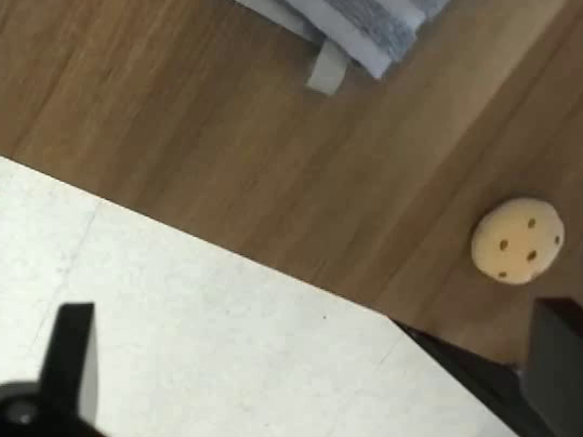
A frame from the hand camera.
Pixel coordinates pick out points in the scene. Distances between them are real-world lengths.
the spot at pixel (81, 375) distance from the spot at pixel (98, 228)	114.7 cm.
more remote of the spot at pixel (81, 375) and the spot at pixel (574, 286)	The spot at pixel (574, 286).
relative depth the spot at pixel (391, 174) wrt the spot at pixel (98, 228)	-75.4 cm.
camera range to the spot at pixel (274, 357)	145.8 cm.
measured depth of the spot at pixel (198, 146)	44.8 cm.
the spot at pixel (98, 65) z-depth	41.3 cm.
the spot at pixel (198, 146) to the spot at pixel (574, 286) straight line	27.1 cm.
